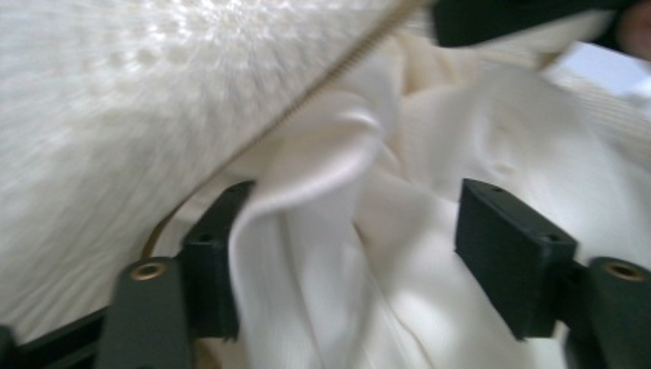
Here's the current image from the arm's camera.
(1) depth of the surface at (550,286)
Give it in cm. No need to be exact.
Solution: Depth: 7 centimeters.
(2) What depth would a depth sensor at the camera report for the surface at (627,277)? Give it in cm. No need to be exact.
Solution: The surface at (627,277) sits about 6 centimeters away.
(3) What is the Euclidean distance between the surface at (212,295) and the surface at (567,272)? Give it in cm. No need to be exact.
Solution: approx 8 centimeters
(4) Camera distance of the surface at (481,226)? Give it in cm. No need to be exact.
Solution: The surface at (481,226) sits about 9 centimeters away.
(5) How far is the surface at (578,277) from where the picture was taken? Give it in cm. No need to be exact.
Solution: Roughly 7 centimeters.
(6) Any idea how far the surface at (550,286) is from the surface at (481,226)? Give it in cm. No need to be exact.
Solution: Estimated: 2 centimeters.
(7) Tell me how far into the scene the surface at (567,272) sits, measured from the camera. Give it in cm. No need to be exact.
Solution: Roughly 7 centimeters from the viewpoint.
